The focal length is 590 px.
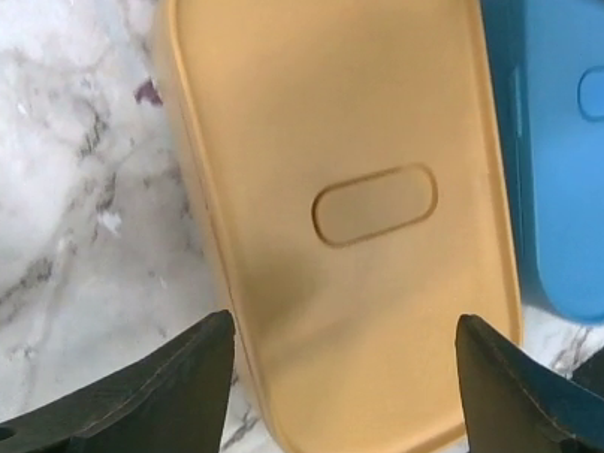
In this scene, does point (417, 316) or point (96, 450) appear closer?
point (96, 450)

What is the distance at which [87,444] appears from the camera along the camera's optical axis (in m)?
0.074

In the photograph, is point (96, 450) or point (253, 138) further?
point (253, 138)

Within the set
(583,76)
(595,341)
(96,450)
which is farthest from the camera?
(595,341)

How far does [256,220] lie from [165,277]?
57 mm

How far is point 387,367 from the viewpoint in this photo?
199mm

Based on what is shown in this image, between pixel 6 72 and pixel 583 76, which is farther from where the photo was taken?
pixel 583 76

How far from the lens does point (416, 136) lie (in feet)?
0.623

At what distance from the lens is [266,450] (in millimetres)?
241

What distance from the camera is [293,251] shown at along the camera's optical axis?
0.602 ft

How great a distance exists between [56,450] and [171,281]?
15.3cm

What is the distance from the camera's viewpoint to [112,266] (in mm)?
213

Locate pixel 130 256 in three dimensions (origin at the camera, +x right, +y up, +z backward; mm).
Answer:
(-60, -11, -214)

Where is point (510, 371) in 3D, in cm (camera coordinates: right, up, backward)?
(3.6, -2.5, -9.7)

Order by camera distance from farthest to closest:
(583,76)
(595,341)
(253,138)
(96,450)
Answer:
(595,341) → (583,76) → (253,138) → (96,450)

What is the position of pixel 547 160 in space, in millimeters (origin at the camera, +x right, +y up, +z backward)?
(93, 25, -214)

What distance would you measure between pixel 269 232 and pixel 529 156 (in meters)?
0.099

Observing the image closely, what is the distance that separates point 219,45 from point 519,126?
110mm

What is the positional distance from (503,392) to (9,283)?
0.169m

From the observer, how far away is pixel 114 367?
0.711 feet

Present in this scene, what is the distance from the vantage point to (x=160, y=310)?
0.220m

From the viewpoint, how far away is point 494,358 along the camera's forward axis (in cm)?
10.5

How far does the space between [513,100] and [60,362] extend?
0.185 m
